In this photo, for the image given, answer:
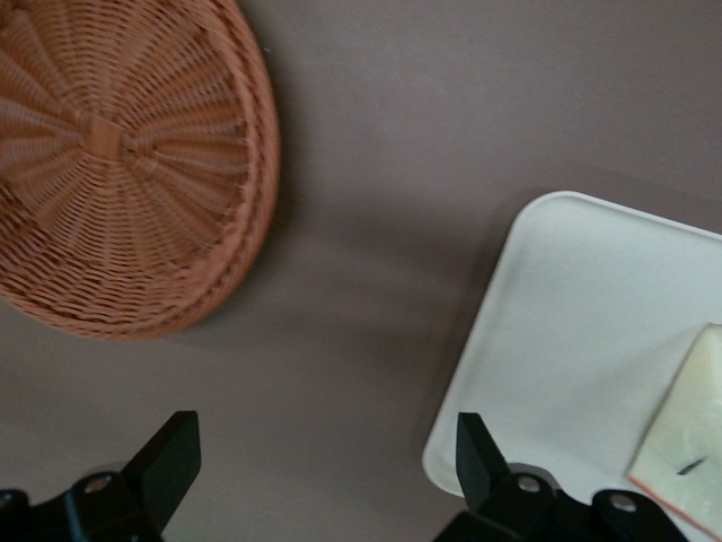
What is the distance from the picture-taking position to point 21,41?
0.319 m

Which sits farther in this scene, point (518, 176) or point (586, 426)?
point (586, 426)

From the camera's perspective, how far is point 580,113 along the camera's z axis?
28.7 cm

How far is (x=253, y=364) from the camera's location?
1.251ft

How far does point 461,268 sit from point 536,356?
0.298 feet

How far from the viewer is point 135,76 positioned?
0.313 metres

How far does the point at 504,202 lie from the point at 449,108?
0.248 ft

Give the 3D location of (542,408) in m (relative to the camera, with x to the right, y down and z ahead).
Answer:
(0.142, 0.105, 0.349)

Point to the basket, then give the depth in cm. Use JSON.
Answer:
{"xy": [113, 158], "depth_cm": 33.2}

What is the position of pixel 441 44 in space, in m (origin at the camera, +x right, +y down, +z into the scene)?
(0.051, -0.154, 0.288)

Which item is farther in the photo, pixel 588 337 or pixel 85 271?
pixel 85 271

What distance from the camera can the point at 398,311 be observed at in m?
0.346

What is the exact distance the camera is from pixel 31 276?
348 millimetres

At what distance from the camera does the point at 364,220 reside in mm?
329

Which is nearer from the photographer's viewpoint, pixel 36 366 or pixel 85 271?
pixel 85 271

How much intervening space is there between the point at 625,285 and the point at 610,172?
82mm

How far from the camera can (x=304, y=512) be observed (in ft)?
1.380

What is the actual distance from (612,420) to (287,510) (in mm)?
305
